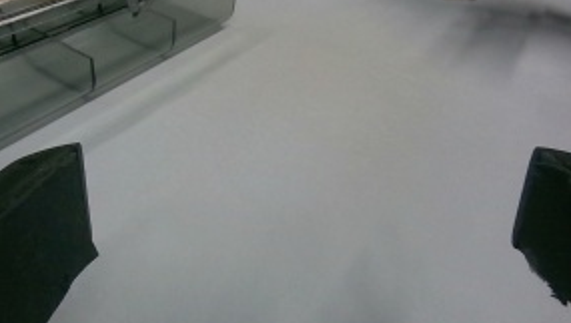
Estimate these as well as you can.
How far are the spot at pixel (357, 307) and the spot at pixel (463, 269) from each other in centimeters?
roughly 5.1 cm
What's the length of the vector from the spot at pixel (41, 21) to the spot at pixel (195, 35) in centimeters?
roughly 11.2 cm
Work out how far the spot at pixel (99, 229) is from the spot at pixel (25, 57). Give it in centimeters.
roughly 7.9 cm
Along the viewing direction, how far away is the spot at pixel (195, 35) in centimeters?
roughly 27.3 cm
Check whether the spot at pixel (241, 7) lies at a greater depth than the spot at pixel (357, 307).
yes
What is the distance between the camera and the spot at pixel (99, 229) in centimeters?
roughly 16.2 cm
